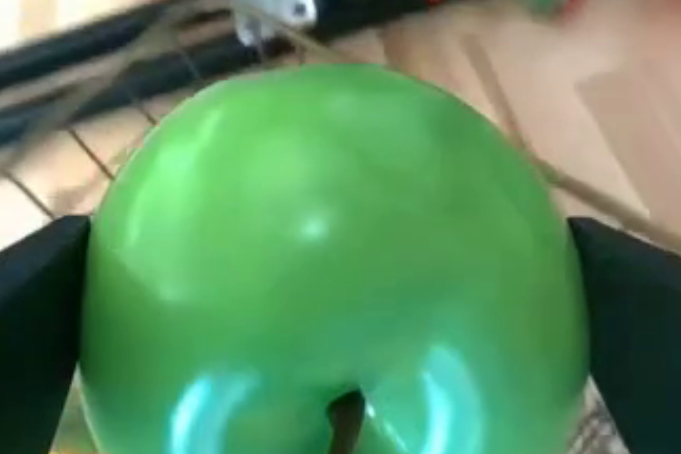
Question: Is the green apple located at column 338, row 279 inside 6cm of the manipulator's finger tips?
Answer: yes

